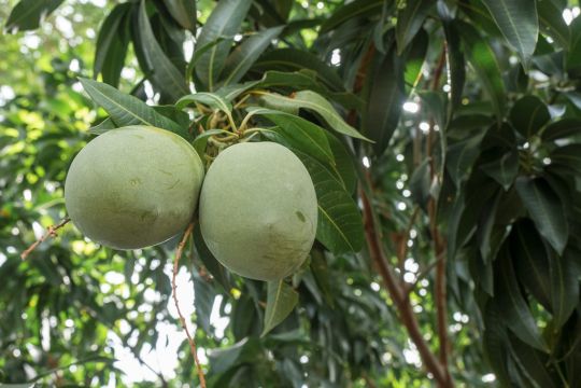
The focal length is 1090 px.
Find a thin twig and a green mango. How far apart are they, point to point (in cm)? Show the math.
Thin twig: pixel (46, 235), depth ≈ 78.6 cm
Green mango: pixel (133, 186), depth ≈ 75.5 cm
Offset across the image ≈ 7.6 cm
Depth offset = 78.6 - 75.5 = 3.1 cm
Straight-line distance = √(offset across the image² + depth offset²) = √(7.6² + 3.1²) = 8.2 cm
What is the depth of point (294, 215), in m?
0.76
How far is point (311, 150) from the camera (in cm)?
89.0
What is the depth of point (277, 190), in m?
0.76
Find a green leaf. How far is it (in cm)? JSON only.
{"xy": [128, 108], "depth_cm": 84.6}
